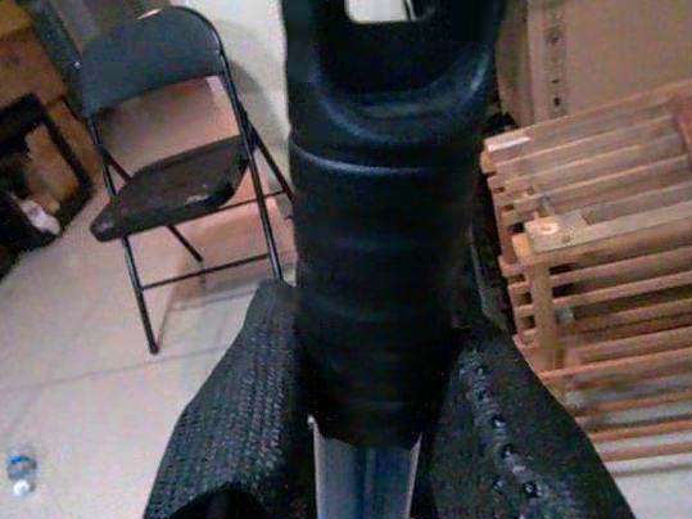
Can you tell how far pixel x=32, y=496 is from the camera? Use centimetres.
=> 105.5
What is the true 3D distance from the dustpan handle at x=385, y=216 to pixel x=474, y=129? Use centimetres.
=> 1.5
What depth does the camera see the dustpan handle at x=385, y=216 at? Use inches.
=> 2.4
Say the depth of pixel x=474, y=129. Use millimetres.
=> 61
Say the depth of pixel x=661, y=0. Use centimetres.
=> 62.1
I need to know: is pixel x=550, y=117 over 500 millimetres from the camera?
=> Yes.
